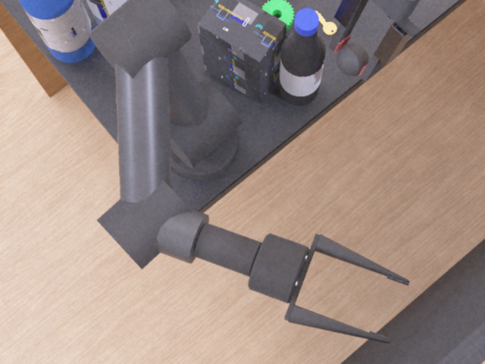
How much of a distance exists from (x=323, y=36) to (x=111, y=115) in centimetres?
34.4

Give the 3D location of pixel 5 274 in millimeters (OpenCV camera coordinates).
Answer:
(-603, 234, 2118)

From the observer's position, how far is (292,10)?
126.5cm

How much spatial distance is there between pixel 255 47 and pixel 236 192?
1081mm

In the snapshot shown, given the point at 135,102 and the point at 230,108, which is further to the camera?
the point at 230,108

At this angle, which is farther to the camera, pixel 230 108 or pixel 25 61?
pixel 25 61

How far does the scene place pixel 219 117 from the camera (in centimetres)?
110.2

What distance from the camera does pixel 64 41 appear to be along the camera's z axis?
119.3 centimetres

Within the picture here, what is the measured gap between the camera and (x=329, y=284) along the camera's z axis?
2.092 meters

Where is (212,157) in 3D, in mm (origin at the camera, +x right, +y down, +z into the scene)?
(-43, -35, 1189)

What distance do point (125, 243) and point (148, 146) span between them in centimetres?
11.8

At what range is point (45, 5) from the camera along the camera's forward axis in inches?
42.78

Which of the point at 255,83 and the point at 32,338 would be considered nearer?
the point at 255,83

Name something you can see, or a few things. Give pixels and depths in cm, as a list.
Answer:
- ball [352, 59]: 105.5 cm
- bottle [301, 60]: 109.3 cm

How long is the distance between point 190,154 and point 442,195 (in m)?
1.197

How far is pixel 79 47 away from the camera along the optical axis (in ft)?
4.030

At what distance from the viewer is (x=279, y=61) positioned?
1.198 metres

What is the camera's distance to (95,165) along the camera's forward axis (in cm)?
218.4
